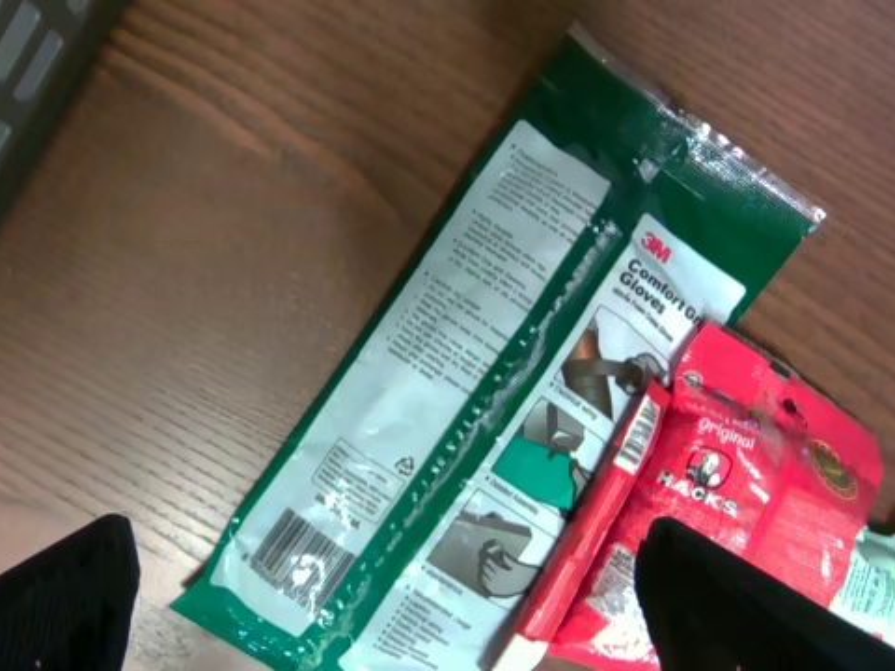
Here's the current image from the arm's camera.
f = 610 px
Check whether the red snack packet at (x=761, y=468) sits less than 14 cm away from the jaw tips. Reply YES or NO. NO
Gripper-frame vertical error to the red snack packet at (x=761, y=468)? down: 8.6 cm
